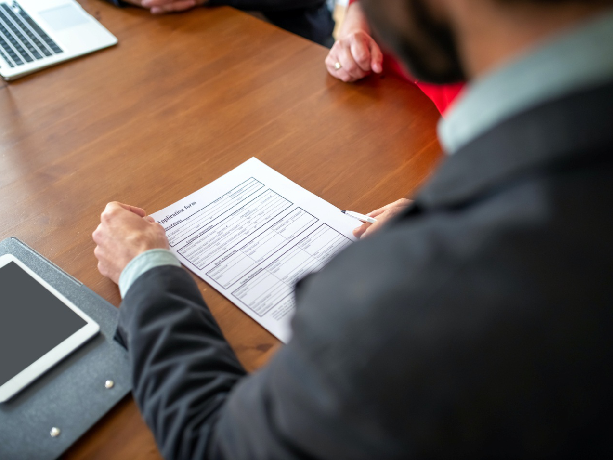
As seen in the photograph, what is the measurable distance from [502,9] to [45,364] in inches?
25.8

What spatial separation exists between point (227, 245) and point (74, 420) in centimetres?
34

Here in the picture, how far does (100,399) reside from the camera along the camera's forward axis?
2.04 feet

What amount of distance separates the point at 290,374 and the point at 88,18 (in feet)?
4.45

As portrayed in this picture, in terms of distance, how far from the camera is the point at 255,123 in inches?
42.6

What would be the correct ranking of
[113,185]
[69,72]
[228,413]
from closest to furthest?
1. [228,413]
2. [113,185]
3. [69,72]

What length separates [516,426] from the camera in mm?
352

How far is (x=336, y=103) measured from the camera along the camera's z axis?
115cm

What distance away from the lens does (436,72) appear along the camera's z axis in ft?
1.69

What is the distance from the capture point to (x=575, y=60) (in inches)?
14.1

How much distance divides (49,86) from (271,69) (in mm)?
532

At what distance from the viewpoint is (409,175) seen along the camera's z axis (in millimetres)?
974

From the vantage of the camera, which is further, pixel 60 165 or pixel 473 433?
pixel 60 165

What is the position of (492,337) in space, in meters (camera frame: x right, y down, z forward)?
(0.13, 0.07, 0.34)

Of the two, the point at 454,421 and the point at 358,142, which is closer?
the point at 454,421

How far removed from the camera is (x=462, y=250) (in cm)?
34

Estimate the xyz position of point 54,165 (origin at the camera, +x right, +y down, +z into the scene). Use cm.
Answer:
(-50, -13, 96)

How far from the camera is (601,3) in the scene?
1.20 feet

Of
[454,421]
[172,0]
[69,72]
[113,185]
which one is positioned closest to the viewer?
[454,421]

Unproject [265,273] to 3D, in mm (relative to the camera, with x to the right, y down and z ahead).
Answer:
(-65, 70, 783)

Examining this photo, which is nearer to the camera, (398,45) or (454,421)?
(454,421)

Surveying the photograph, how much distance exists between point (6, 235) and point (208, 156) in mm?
390

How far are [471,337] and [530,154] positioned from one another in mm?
136
